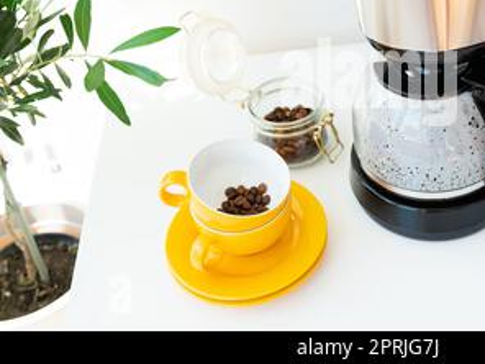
In the actual world, the yellow saucer located at (253, 266) is how far from the drip coffee maker located at (461, 35)?
Answer:
29.5 cm
The glass carafe located at (420, 141): more than 300 cm from the lens or not? Reply YES or NO.
Answer:
NO
Distance from camera to the yellow saucer located at (253, 266): does it exceed 200 cm? Reply YES or NO.
Answer:
NO
Tell me the distance between the camera and the yellow cup located at (212, 194).
Answer:
106.5 cm
Is the spot at (213, 251) located more distant from the camera compared to the spot at (63, 189)? Reply YES or NO.
Answer:
NO
From where this photo was taken, how far away is the drip coffee maker located at (461, 35)?
Answer:
93.8 cm
Let me know the depth of the spot at (258, 243).
Answer:
103.5 cm
The spot at (417, 135) — depth?
Answer:
103.6 cm
